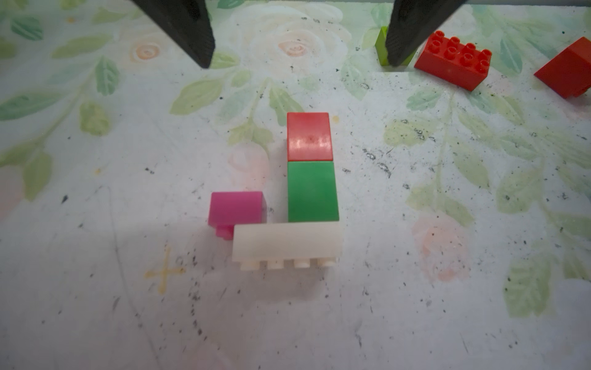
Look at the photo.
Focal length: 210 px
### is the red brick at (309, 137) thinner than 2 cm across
no

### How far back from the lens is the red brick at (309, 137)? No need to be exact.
Estimated at 15 cm.

